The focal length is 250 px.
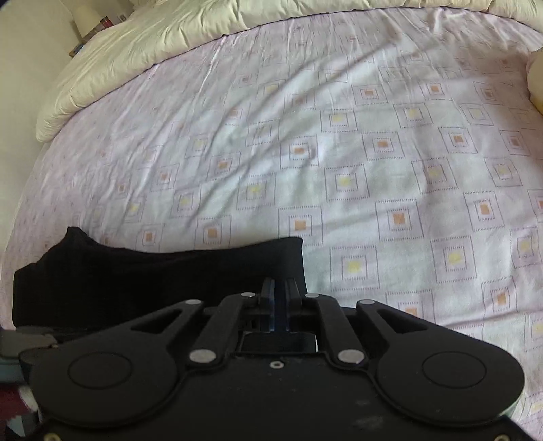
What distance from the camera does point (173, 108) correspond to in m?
0.37

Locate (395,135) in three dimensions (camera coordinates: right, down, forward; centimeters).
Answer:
(12.3, -9.3, 23.7)

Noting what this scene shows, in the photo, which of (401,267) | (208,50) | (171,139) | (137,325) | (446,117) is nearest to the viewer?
(137,325)

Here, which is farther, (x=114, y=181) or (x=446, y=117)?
(x=114, y=181)

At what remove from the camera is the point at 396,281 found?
186 mm

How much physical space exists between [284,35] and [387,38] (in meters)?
0.19

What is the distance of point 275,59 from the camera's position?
348mm

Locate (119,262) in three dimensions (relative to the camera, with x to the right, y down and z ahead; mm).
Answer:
(-185, 45, 251)

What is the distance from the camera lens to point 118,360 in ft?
0.15

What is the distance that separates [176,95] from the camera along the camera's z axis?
15.16 inches

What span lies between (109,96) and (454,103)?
30.55 inches

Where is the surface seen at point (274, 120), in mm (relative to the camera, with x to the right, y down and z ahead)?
(-6, -125, 290)

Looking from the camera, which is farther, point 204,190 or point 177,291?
point 204,190

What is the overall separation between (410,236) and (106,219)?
1.263 feet

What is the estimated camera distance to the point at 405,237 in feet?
0.65

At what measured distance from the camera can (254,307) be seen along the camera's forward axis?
0.10 m

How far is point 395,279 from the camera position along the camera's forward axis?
0.19 m

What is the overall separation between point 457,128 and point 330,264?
0.690 feet

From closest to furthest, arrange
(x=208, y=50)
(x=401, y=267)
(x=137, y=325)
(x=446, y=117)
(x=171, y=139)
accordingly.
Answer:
(x=137, y=325) < (x=401, y=267) < (x=446, y=117) < (x=171, y=139) < (x=208, y=50)

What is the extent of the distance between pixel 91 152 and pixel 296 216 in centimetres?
47.1

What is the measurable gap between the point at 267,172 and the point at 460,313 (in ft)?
0.74

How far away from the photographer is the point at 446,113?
227mm

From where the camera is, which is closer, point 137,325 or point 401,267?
point 137,325
